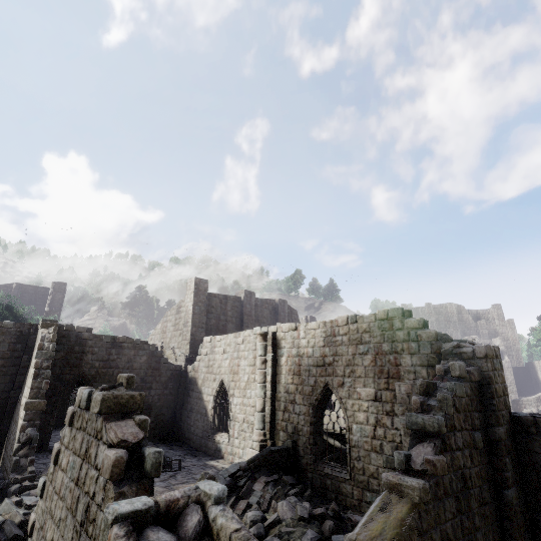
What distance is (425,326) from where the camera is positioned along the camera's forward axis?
1186 centimetres

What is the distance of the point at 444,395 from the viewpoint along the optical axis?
8084 millimetres

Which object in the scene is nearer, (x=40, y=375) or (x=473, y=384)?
(x=473, y=384)

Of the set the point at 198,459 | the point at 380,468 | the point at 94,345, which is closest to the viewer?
the point at 380,468

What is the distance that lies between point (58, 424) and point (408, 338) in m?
28.4

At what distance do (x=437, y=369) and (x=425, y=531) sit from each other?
4.27m

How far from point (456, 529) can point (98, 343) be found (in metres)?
20.5

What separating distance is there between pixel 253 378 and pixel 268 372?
1.76 m

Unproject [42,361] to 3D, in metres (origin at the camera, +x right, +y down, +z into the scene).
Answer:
(-10.55, 4.25, 15.06)

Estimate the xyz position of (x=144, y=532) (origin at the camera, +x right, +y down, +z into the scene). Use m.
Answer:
(-1.43, 2.99, 3.76)

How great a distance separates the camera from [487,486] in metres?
8.44

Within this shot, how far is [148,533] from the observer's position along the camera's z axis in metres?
3.74

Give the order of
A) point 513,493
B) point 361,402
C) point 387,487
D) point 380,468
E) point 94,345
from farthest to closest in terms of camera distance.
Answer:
1. point 94,345
2. point 361,402
3. point 380,468
4. point 513,493
5. point 387,487

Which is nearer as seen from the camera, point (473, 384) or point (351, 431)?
point (473, 384)

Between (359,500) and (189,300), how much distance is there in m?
18.2

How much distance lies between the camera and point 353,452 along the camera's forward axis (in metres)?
12.3

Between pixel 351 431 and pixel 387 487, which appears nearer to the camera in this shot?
pixel 387 487

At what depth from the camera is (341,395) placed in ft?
43.6

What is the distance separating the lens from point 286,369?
52.9 ft

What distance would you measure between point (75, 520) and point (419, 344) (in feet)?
34.3

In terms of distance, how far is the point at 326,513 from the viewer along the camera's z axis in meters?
9.42

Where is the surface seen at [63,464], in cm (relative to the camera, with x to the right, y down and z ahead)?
(-440, 414, 699)

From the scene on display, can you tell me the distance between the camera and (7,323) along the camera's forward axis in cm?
1814
